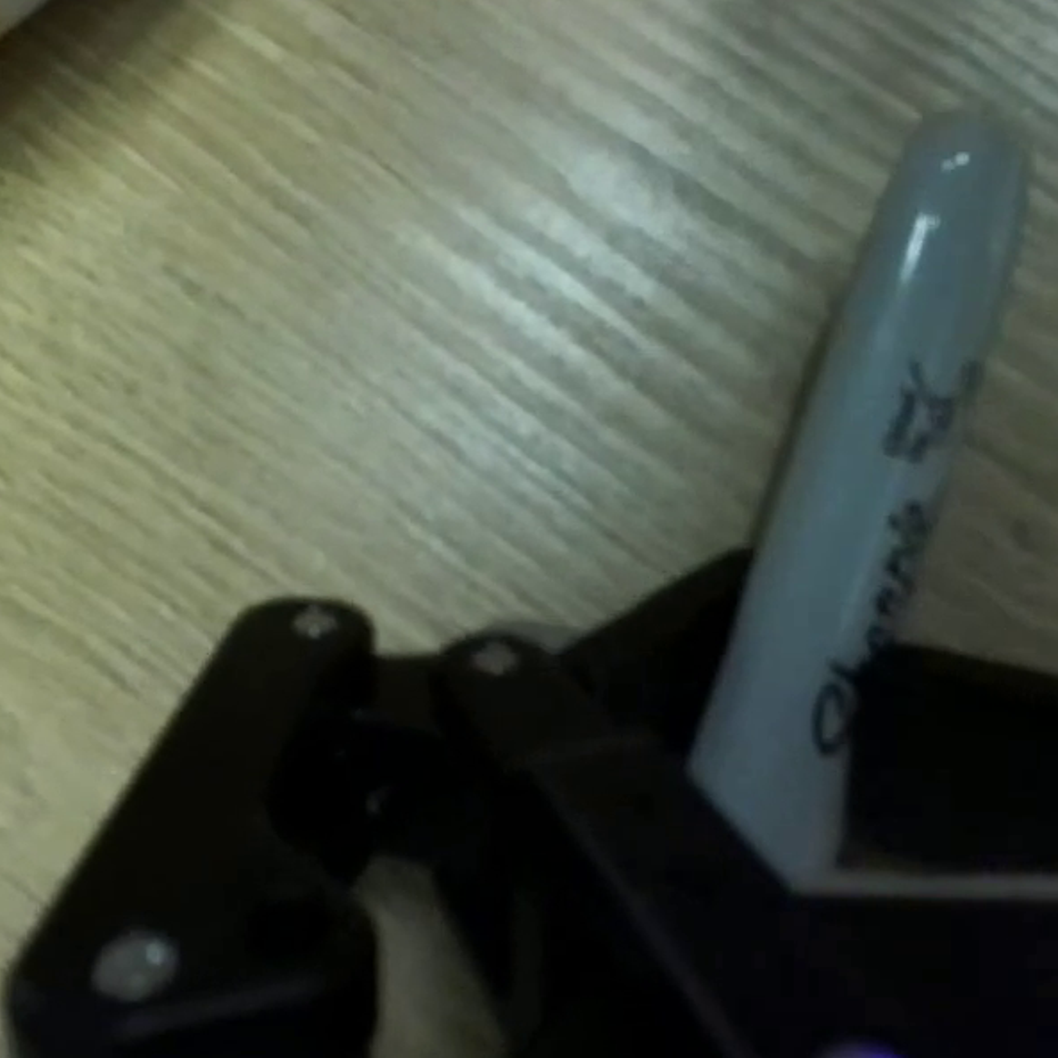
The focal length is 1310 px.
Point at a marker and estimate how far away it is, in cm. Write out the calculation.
Position in the image: (917, 314)
Edge pixels: (780, 468), (936, 515)
Apparent size = sqrt((936 - 780)^2 + (515 - 468)^2) = 163 px
Actual size ≈ 1.8 cm
Depth = focal length * actual size / apparent size = 1310 * 1.8 / 163 = 14.5 cm
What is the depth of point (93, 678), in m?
0.165
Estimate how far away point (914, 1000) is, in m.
0.086
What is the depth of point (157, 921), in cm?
9.0
